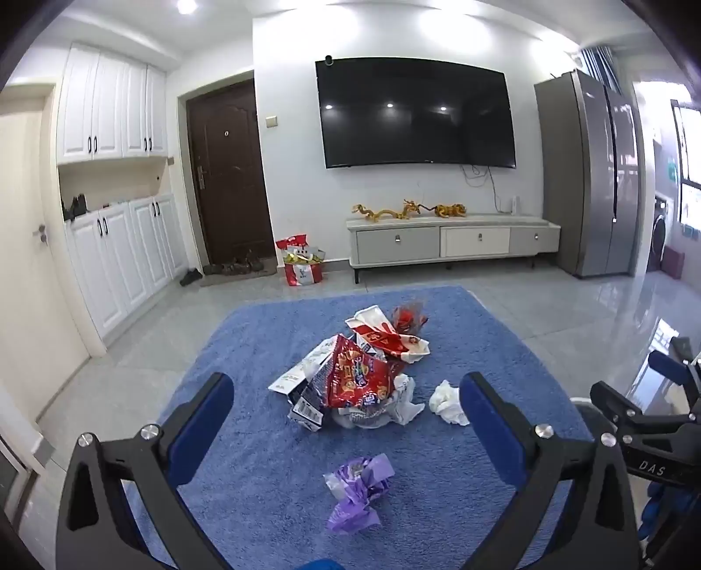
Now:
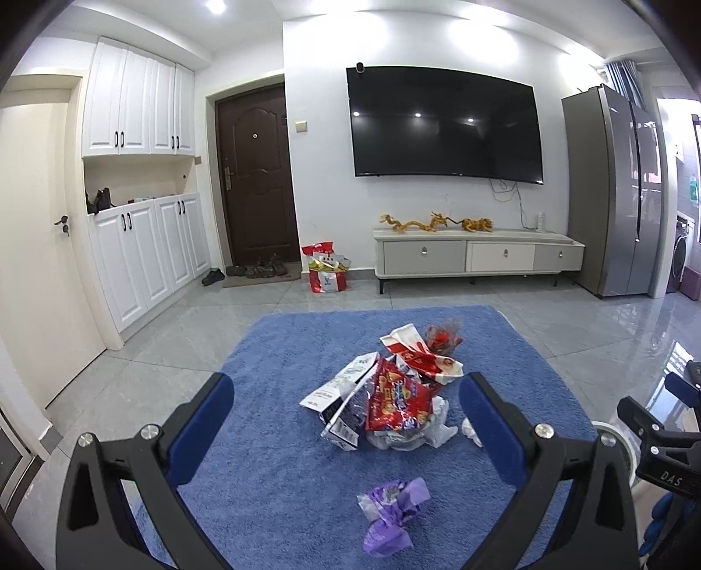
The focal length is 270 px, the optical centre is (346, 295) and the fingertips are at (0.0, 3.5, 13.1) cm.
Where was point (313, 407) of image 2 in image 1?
[281, 390]
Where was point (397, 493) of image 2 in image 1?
[361, 470]
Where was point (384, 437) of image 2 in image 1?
[348, 415]
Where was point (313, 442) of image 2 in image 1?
[282, 425]
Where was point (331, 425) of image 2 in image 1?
[296, 405]
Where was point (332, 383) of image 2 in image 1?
[298, 366]
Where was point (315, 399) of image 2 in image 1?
[282, 383]
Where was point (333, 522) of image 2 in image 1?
[302, 503]
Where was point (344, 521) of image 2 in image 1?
[314, 502]
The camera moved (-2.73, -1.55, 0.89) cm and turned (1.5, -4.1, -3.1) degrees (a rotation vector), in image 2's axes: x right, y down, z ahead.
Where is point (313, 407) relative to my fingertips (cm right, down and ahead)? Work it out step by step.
Match in image 1: (281, 390)
Lens distortion: too large to triangulate
Depth by eye ≈ 32.8 cm
Right of the camera ≈ -4.2 cm
Down from the camera ≈ 14.6 cm
From the fingertips = (right, down, depth) - fingertips = (-4.2, 14.6, 32.8) - (0.0, 3.5, 13.1) = (-4.2, 11.1, 19.7) cm
Between the fingers? no
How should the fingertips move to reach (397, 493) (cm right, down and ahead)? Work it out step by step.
Match in image 1: (361, 470)
Lens distortion: too large to triangulate
Depth by eye ≈ 19.7 cm
Right of the camera ≈ 4.7 cm
Down from the camera ≈ 18.3 cm
From the fingertips = (right, down, depth) - fingertips = (4.7, 18.3, 19.7) - (0.0, 3.5, 13.1) = (4.7, 14.8, 6.6) cm
Between the fingers? no
